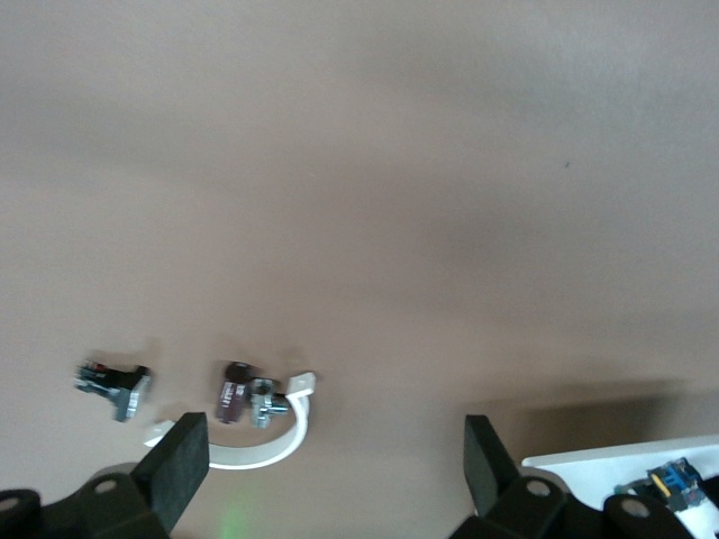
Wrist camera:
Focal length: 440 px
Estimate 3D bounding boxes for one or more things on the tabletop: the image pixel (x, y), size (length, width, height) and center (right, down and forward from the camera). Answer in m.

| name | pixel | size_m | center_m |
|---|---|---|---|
| small metal connector | [265, 404] | [0.056, 0.036, 0.019] | [-0.093, 0.141, 0.459] |

